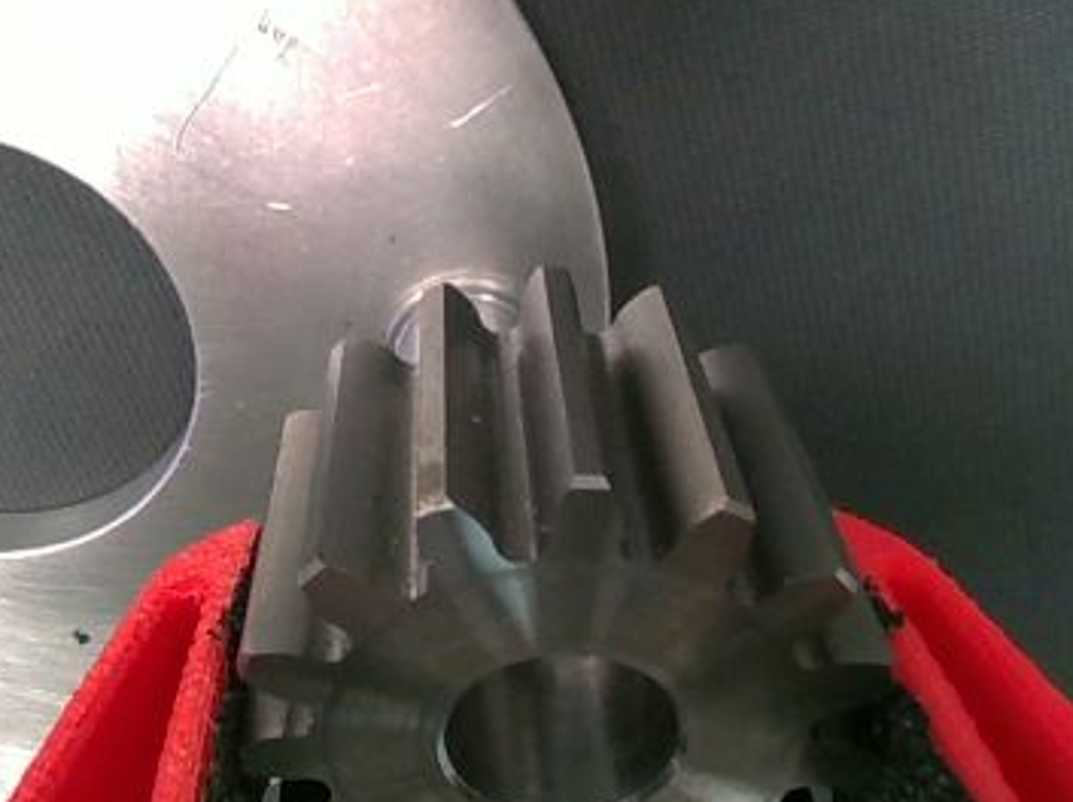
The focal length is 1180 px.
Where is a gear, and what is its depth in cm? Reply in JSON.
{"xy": [557, 624], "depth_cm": 7.3}
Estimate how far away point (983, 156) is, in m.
0.12
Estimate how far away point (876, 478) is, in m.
0.14
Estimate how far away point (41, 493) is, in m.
0.14
